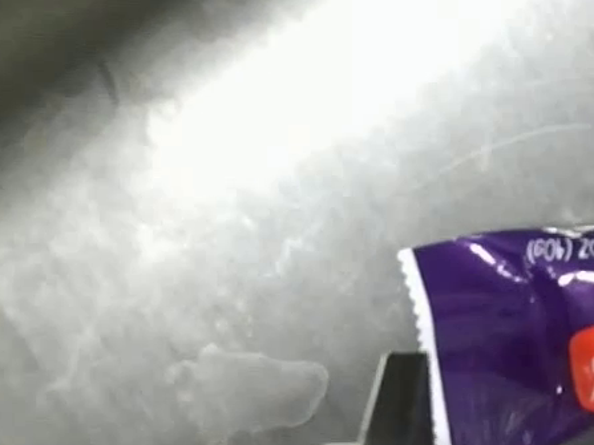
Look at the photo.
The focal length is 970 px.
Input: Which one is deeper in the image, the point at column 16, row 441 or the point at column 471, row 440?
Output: point at column 16, row 441
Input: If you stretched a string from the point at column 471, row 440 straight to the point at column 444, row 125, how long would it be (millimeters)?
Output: 66
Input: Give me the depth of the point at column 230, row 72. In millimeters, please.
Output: 215
